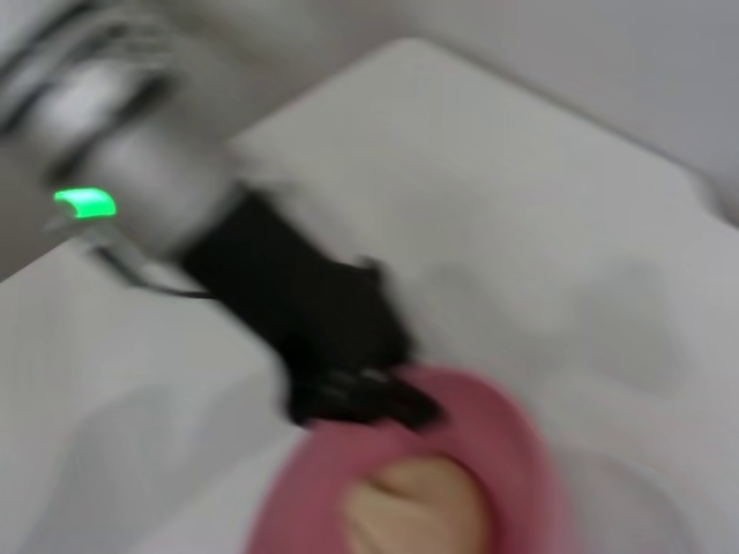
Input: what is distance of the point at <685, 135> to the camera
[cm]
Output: It's about 47.1 cm away.
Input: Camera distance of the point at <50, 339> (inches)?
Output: Around 23.5 in.
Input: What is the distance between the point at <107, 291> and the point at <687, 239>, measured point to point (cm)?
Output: My estimate is 46.6 cm.
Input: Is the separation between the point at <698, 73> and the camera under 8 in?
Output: Nope
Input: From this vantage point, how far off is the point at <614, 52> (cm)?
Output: The point at <614, 52> sits about 47.7 cm away.
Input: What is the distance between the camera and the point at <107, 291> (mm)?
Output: That's 617 mm.
